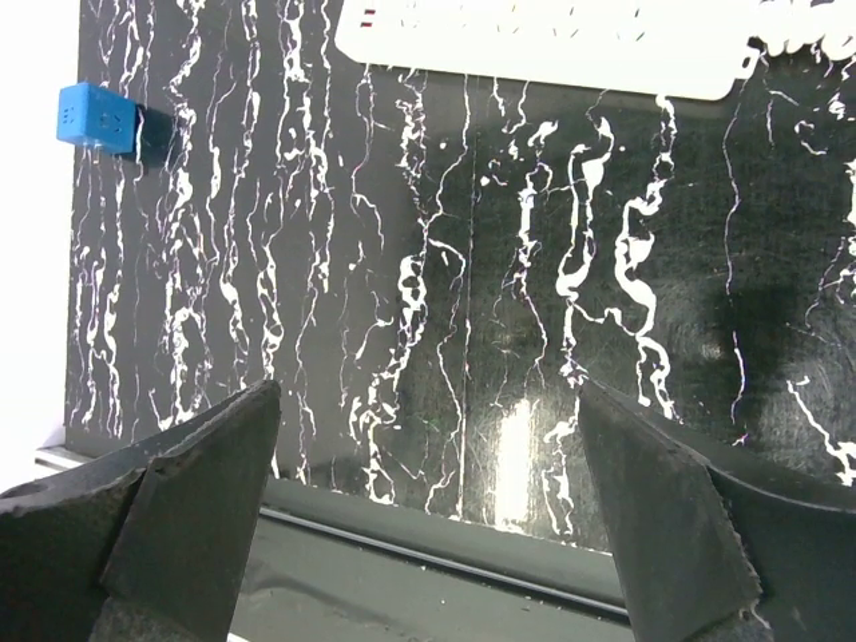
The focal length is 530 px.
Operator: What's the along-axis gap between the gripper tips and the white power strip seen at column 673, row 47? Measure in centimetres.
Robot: Close to 23.6 centimeters.
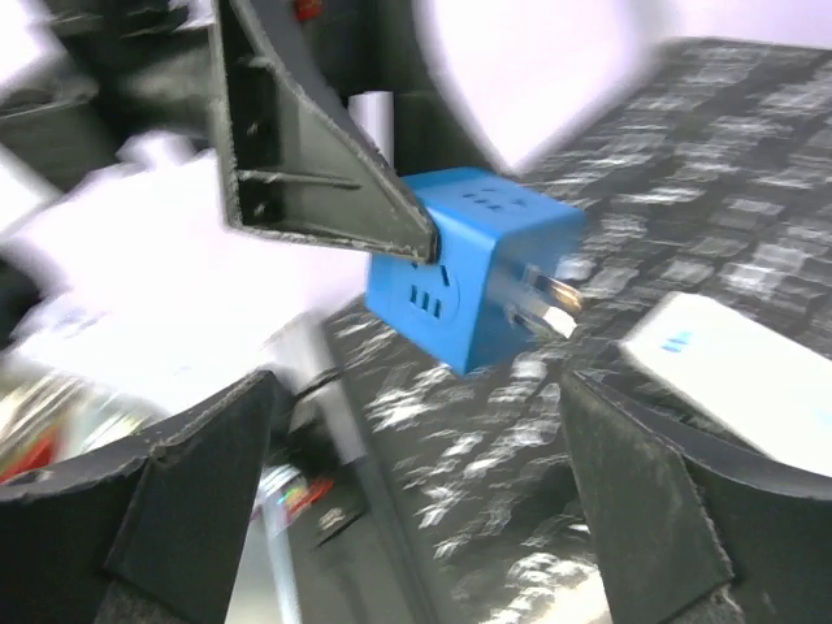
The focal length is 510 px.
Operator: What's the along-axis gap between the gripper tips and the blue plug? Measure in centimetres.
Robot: Close to 3.6 centimeters.
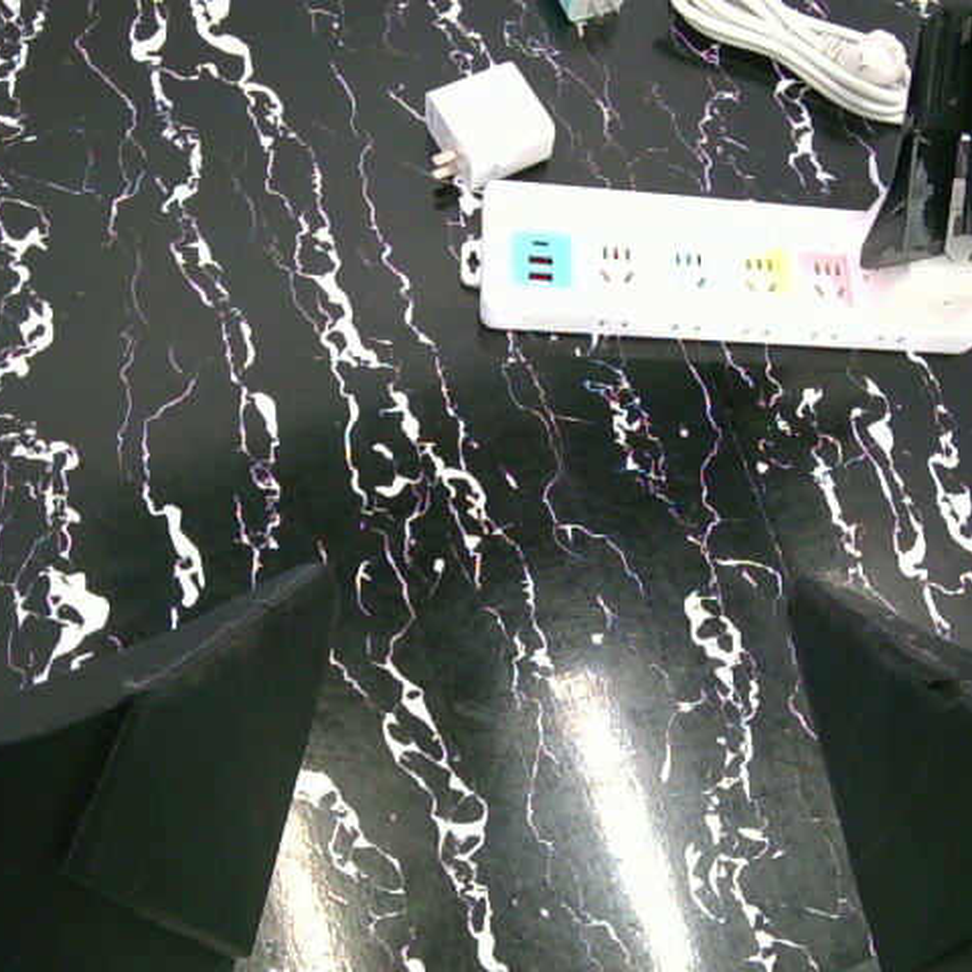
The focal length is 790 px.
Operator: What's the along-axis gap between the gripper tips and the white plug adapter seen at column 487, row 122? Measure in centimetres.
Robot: Close to 36.4 centimeters.
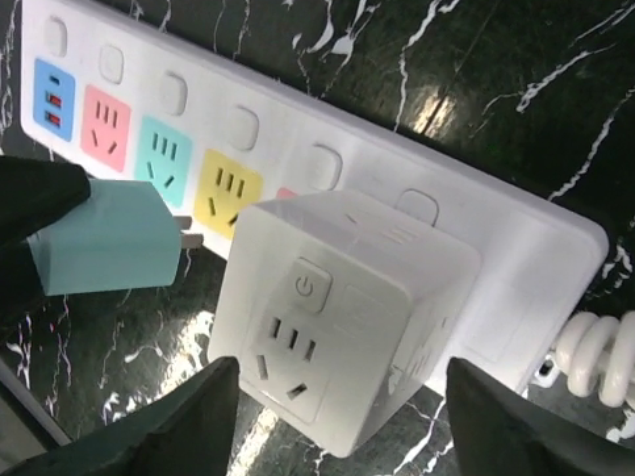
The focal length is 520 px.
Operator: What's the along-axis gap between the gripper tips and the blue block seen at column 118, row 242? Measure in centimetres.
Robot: Close to 4.2 centimeters.
